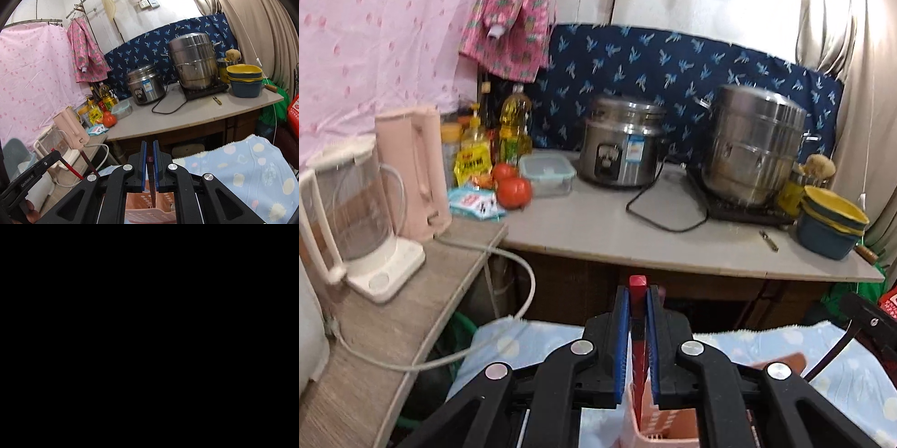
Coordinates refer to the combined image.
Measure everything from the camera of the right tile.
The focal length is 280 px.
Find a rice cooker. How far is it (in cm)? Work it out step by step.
Pixel: (620, 144)
Edge pixels: (617, 188), (632, 99)
Span in the image = √((632 - 617)² + (188 - 99)²) = 90 px
Physical span ≈ 25.4 cm
Distance from the camera = focal length × physical span / span in the image = 280 × 25.4 / 90 = 79.0 cm
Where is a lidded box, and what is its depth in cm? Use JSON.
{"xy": [545, 173], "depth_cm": 68.4}
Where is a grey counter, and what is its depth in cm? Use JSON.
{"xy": [636, 238], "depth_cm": 60.7}
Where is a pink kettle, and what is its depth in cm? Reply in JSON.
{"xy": [419, 171], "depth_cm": 35.8}
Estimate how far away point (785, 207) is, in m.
0.87
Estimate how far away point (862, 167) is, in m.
0.84
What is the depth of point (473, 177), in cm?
63.1
